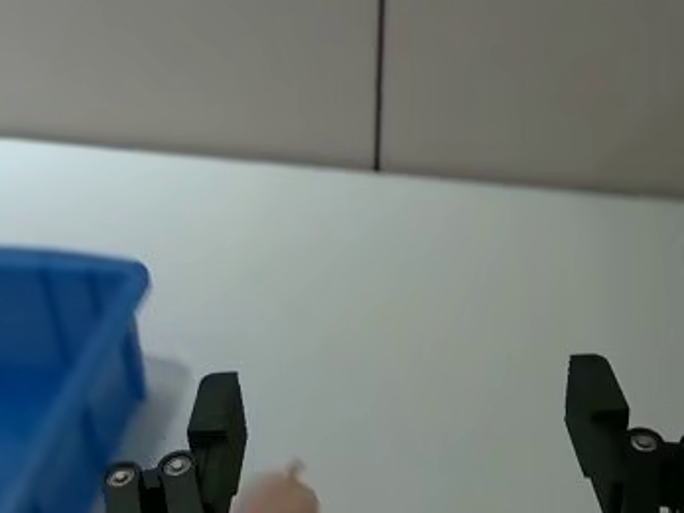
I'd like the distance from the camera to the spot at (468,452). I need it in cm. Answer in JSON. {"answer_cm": 38.5}
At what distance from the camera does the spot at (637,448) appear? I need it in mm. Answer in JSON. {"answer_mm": 149}
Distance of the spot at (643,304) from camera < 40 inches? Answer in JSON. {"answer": true}
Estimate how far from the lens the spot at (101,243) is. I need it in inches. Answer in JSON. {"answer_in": 20.5}
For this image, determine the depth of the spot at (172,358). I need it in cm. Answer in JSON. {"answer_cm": 43.8}
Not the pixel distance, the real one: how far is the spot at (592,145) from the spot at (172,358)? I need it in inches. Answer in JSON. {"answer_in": 12.9}
